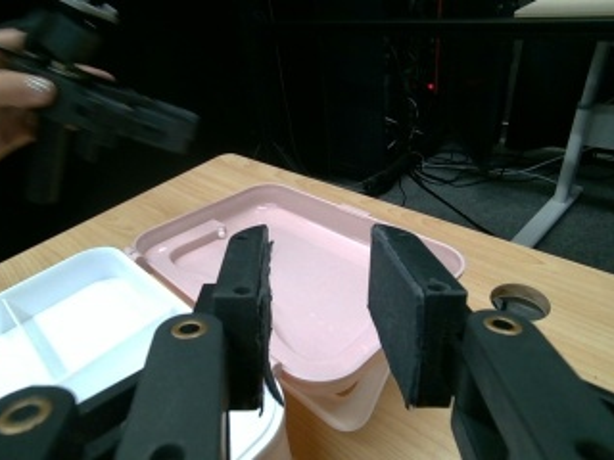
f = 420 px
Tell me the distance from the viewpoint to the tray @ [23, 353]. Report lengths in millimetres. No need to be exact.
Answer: 258mm
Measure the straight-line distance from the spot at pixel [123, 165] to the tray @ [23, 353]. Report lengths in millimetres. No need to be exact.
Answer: 1043mm
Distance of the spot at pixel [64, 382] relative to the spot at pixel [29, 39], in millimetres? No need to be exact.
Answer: 239mm
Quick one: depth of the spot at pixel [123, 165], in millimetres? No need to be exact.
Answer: 1200mm
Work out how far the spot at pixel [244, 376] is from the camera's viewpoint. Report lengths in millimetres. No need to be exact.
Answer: 75mm
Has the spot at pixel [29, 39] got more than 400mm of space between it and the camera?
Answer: No
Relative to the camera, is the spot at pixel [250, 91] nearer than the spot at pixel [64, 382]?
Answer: No
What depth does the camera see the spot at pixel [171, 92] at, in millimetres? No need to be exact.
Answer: 1269mm
